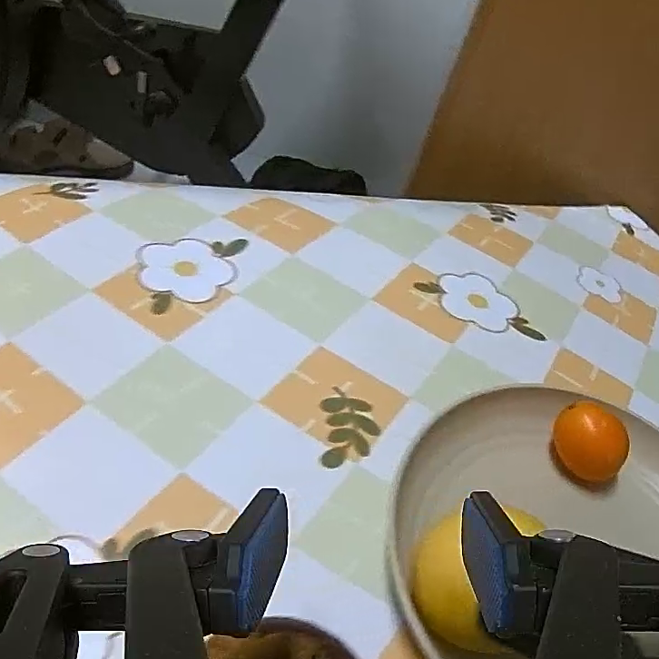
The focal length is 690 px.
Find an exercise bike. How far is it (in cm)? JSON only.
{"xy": [3, 15], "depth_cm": 84.9}
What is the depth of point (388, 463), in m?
0.310
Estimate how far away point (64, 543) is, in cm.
23.5
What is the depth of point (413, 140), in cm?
123.5
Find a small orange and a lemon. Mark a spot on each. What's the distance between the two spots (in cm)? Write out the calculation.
Small orange: at (588, 437), depth ≈ 31.1 cm
Lemon: at (441, 594), depth ≈ 22.8 cm
Offset in the image plane ≈ 9.0 cm
Depth offset = 31.1 - 22.8 = 8.3 cm
Straight-line distance = √(offset in the image plane² + depth offset²) = √(9.0² + 8.3²) = 12.2 cm
